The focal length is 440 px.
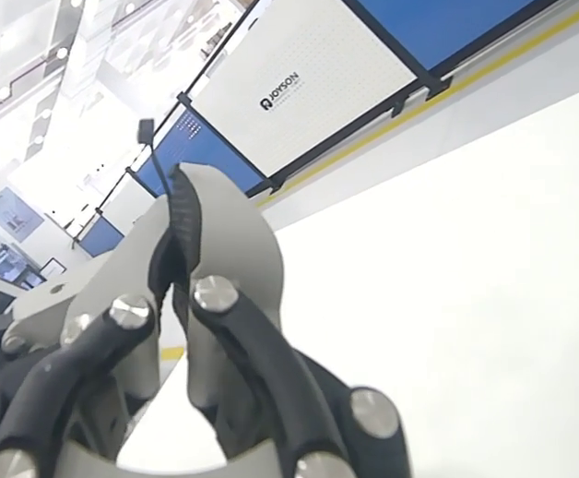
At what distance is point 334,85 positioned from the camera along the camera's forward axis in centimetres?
266.5

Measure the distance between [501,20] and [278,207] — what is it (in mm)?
1559

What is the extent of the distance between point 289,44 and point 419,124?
2.930 ft

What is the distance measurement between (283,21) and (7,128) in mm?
6890

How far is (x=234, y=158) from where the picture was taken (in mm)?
3339

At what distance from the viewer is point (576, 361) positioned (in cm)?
25.6

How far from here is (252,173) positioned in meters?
3.40

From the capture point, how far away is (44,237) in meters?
4.73

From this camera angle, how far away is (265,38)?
2.56 m

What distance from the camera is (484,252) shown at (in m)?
0.35

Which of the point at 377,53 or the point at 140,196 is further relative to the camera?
the point at 140,196

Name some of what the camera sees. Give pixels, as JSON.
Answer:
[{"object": "zip tie", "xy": [158, 163]}]

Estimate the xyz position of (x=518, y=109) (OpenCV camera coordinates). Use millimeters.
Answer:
(839, -508, 1824)

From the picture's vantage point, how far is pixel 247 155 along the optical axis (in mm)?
3278

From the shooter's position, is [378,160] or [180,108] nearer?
[378,160]

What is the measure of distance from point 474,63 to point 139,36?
294.19 inches

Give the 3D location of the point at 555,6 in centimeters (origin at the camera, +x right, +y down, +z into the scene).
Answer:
(117.3, -107.7, 219.0)
